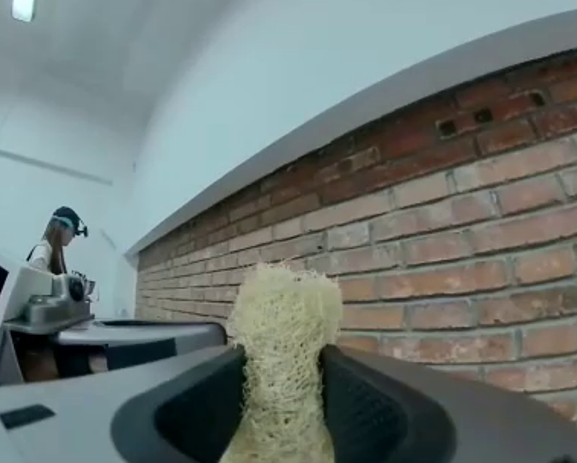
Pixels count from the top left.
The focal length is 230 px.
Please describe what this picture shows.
A gripper with dark fingers holds a pale, fibrous object in a room with a brick wall, while a person wearing a cap stands near some equipment on the left.
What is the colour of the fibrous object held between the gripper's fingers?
Pale yellow
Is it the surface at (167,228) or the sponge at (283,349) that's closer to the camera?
the sponge at (283,349)
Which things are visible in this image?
A fibrous object, dark gripper fingers, a brick wall, a person in a cap, a metallic machine and a ceiling light are visible.
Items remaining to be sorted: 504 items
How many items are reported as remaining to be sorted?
There are 504 items remaining to be sorted.
